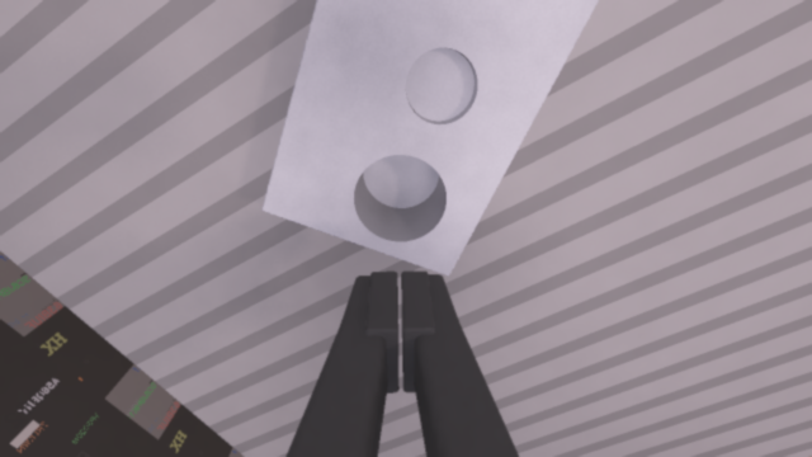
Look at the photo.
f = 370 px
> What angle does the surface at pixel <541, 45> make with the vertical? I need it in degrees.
90
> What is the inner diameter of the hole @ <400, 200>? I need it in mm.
37
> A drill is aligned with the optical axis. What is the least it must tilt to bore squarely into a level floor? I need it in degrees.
26
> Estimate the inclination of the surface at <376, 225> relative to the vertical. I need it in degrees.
0
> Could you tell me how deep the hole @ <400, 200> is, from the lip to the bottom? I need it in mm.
36
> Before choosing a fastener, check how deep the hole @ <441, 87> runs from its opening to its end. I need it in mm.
7
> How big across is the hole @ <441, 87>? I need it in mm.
25
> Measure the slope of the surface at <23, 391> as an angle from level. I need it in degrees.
90
